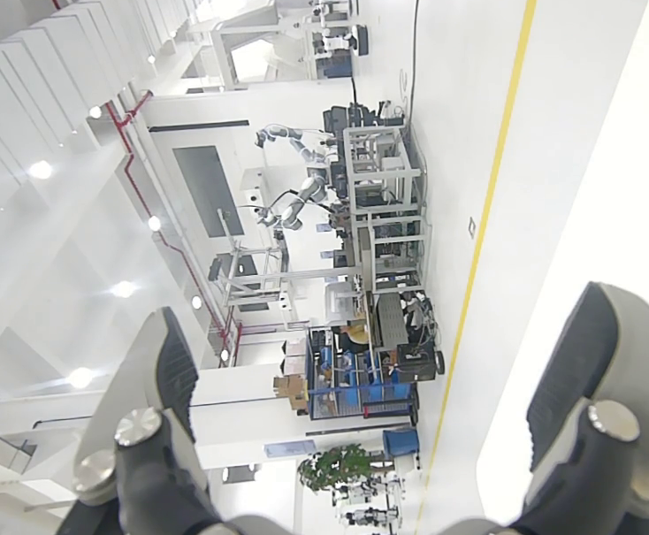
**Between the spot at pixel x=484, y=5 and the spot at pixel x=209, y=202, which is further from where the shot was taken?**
The spot at pixel x=209, y=202 sits farther back.

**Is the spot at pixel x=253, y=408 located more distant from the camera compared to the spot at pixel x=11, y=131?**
yes

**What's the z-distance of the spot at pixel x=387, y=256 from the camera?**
It's about 4.62 m away.

